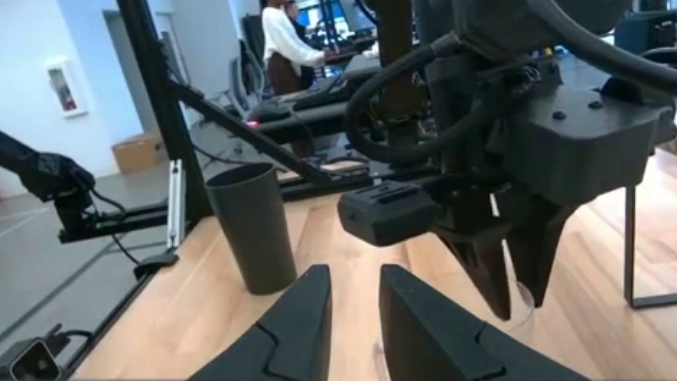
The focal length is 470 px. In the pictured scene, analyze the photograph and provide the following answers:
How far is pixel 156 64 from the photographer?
0.697 m

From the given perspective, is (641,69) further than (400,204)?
No

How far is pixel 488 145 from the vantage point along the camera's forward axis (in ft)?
0.769

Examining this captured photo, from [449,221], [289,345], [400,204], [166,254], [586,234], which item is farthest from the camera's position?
[166,254]

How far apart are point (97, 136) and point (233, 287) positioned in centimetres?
523.9

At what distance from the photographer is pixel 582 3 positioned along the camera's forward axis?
17.0 centimetres

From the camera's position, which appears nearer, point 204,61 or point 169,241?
point 169,241

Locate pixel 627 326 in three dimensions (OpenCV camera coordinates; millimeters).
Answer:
(206, 98, 340)

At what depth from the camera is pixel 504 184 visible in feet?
0.815

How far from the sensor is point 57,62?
477.2 centimetres

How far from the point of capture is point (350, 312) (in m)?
0.418

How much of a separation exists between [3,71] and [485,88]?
5.839m

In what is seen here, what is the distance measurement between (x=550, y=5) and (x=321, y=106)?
1.108 meters

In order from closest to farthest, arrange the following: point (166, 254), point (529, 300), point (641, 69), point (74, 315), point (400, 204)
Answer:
1. point (641, 69)
2. point (400, 204)
3. point (529, 300)
4. point (74, 315)
5. point (166, 254)

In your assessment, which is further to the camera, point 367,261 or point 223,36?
point 223,36

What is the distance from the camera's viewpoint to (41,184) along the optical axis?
28.81 inches

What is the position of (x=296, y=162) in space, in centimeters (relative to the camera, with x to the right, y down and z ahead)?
(-6.7, -4.4, 73.8)

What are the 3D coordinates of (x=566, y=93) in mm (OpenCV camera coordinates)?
(100, -43, 211)

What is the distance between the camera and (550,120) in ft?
0.670

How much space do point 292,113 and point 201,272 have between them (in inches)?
26.80

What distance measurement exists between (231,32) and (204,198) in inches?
182.91

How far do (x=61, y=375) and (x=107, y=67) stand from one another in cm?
550.2

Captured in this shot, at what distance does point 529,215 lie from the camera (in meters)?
0.260
